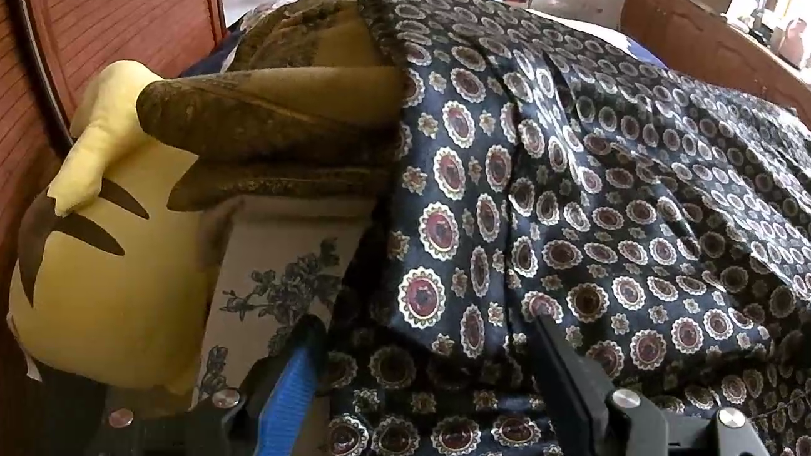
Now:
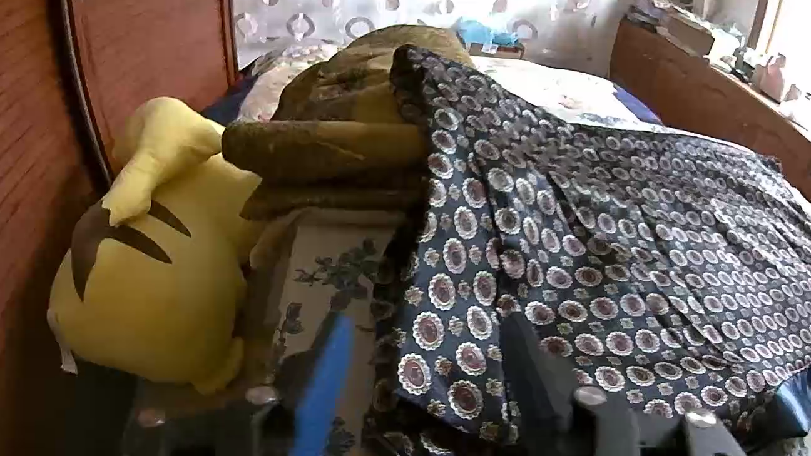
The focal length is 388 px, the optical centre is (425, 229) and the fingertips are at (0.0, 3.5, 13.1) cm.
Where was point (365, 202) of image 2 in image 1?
[318, 185]
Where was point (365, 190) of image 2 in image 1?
[318, 168]
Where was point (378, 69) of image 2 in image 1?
[353, 2]
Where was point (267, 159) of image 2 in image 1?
[184, 130]
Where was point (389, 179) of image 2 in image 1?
[351, 151]
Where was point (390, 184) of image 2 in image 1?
[352, 158]
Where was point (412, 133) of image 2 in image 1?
[386, 76]
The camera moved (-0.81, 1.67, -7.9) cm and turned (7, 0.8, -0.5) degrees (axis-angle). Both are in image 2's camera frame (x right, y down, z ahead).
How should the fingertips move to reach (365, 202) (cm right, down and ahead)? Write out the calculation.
In image 1: (318, 185)
Lens distortion: small
Without the rotation = (318, 185) rotated by (-7, -0.8, 0.5) degrees = (313, 232)
Shift in x = 313 - 365 = -52 px
Pixels from centre = 313 - 425 = -112 px
Depth = (focal length * move right - pixels from centre * move ahead) / shift = (388 * (-0.81) - (-112) * (-7.9)) / (-52) = (-314.28 - 884.8) / (-52) = -1199.08 / (-52) = 23.1 cm
Right of the camera = (x - centre x) * depth / focal length = (365 - 425) * 23.1 / 388 = -3.6 cm
Down from the camera = (y - centre y) * depth / focal length = (202 - 229) * 23.1 / 388 = -1.6 cm
Offset = (right, down, depth) - fingertips = (-3.6, -1.6, 23.1) - (0.0, 3.5, 13.1) = (-3.6, -5.1, 10.0) cm
Is that point where the fingertips would close? no
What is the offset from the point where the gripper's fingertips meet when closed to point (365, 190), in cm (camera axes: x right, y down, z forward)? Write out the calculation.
In image 1: (318, 168)
Lens distortion: small
Without the rotation = (318, 168) rotated by (-7, -0.8, 0.5) degrees = (314, 215)
Shift in x = 314 - 365 = -51 px
Pixels from centre = 314 - 425 = -111 px
Depth = (focal length * move right - pixels from centre * move ahead) / shift = (388 * (-0.81) - (-111) * (-7.9)) / (-51) = (-314.28 - 876.9) / (-51) = -1191.18 / (-51) = 23.4 cm
Right of the camera = (x - centre x) * depth / focal length = (365 - 425) * 23.4 / 388 = -3.6 cm
Down from the camera = (y - centre y) * depth / focal length = (190 - 229) * 23.4 / 388 = -2.4 cm
Offset = (right, down, depth) - fingertips = (-3.6, -2.4, 23.4) - (0.0, 3.5, 13.1) = (-3.6, -5.9, 10.3) cm
Is that point where the fingertips would close? no
